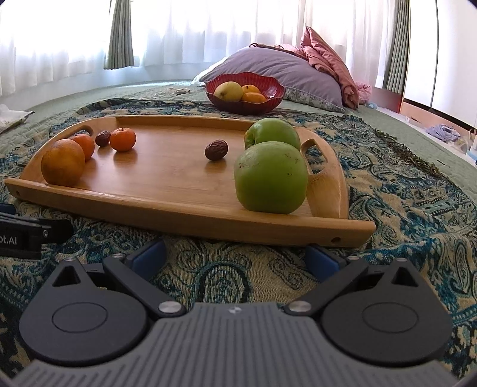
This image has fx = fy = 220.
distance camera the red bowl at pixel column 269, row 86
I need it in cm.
approximately 59.6cm
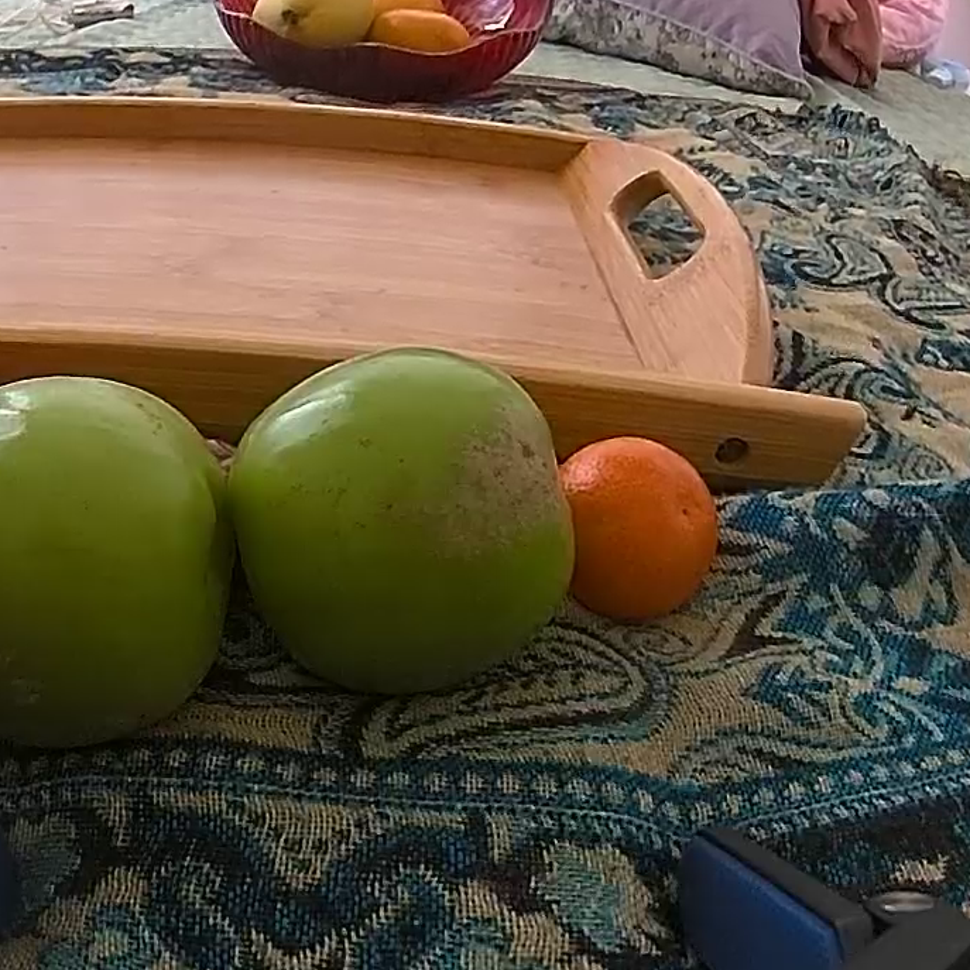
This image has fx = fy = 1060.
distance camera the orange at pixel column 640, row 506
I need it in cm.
approximately 18.3cm
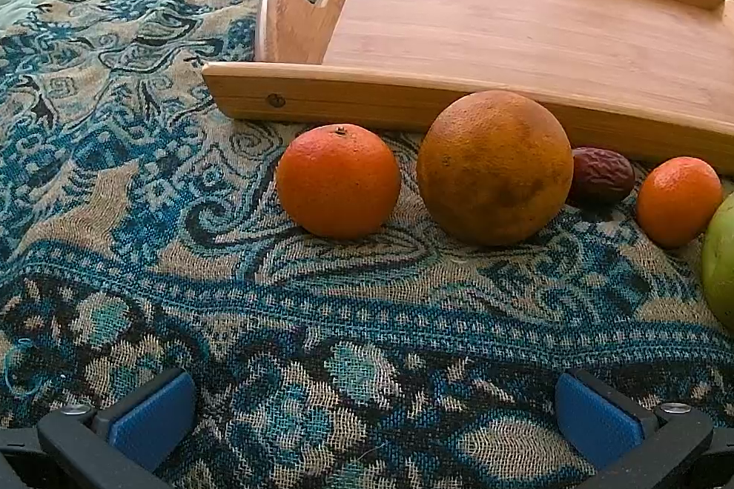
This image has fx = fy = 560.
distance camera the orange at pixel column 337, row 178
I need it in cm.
approximately 16.8cm
